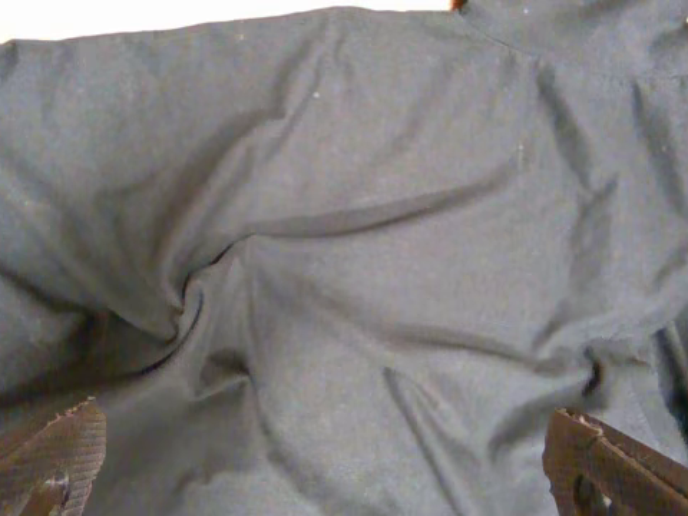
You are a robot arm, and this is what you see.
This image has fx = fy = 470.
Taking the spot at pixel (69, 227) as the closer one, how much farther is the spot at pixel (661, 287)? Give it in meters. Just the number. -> 0.099
